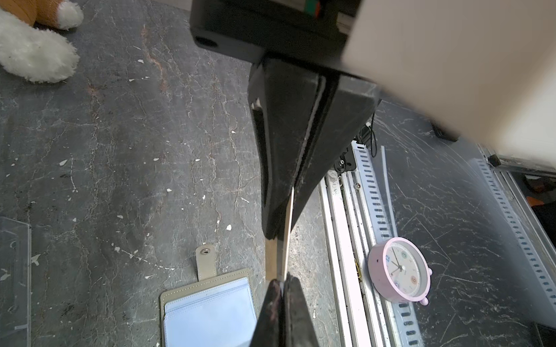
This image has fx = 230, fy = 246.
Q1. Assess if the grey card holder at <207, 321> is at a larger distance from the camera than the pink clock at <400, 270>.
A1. no

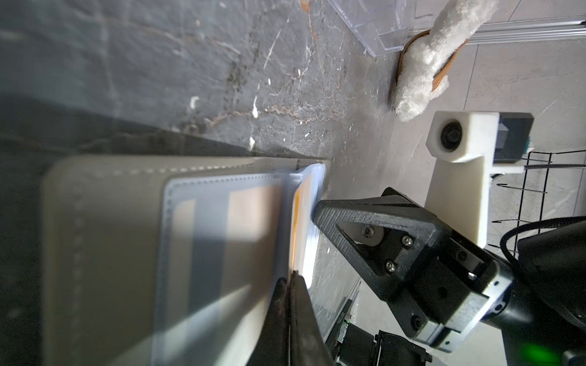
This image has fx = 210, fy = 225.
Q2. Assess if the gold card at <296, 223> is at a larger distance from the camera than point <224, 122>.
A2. yes

